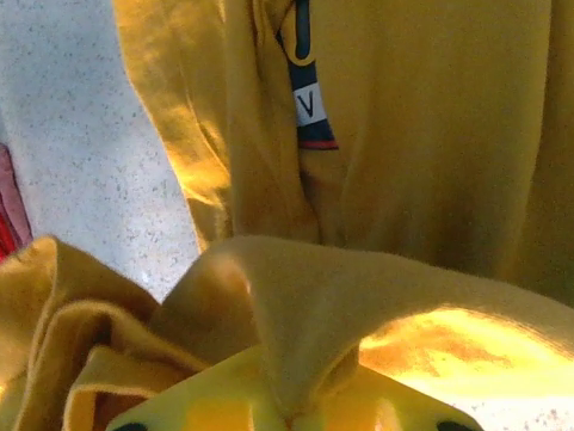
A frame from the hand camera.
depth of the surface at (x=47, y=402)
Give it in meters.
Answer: Estimated at 0.118 m.
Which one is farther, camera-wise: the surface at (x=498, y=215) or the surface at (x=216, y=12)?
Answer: The surface at (x=216, y=12) is further away.
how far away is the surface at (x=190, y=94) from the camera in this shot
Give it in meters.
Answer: Close to 0.245 m.
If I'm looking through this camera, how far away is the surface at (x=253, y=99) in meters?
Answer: I'd estimate 0.218 m.
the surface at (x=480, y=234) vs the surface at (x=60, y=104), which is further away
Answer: The surface at (x=60, y=104) is farther.
